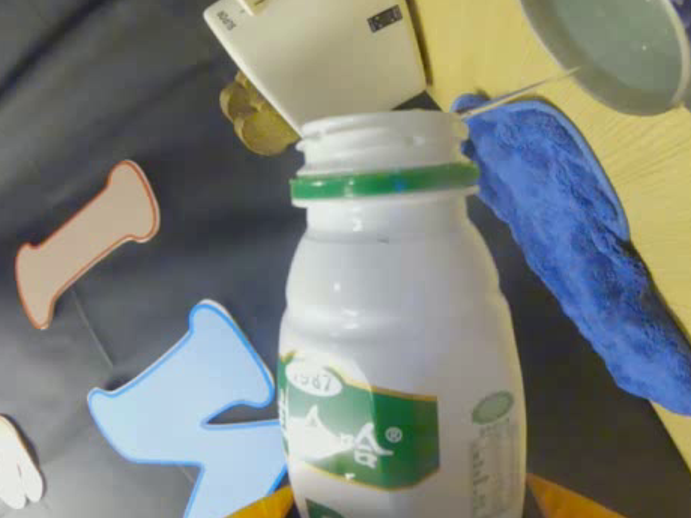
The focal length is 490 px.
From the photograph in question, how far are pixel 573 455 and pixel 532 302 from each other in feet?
0.772

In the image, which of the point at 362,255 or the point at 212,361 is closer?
the point at 362,255

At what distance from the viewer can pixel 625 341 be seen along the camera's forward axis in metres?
0.364

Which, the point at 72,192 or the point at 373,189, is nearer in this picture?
the point at 373,189

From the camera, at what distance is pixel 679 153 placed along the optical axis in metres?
0.218

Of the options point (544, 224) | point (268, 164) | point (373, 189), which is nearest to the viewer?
point (373, 189)

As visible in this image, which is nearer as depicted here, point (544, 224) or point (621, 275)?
point (621, 275)

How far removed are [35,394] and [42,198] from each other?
1.197 ft

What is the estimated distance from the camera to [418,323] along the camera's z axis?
0.089 meters

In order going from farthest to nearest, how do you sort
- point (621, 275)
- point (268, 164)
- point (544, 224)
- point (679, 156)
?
point (268, 164) > point (544, 224) > point (621, 275) > point (679, 156)

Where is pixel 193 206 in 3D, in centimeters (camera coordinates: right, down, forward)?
(-20.1, -7.8, 60.5)

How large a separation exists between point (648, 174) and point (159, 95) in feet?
1.847

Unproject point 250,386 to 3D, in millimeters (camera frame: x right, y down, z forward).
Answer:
(-123, 181, 579)

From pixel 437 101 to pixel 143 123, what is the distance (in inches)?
15.52

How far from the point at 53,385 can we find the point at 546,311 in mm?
743

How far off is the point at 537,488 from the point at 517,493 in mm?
21

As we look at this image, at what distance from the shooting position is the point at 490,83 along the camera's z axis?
0.385m

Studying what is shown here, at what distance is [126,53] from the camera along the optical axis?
0.484 metres

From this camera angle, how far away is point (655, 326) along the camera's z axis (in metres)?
0.321

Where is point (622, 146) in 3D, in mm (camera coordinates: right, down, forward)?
(178, -86, 268)

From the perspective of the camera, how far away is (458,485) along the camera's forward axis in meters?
0.091

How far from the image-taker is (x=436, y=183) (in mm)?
91

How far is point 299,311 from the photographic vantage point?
0.098m
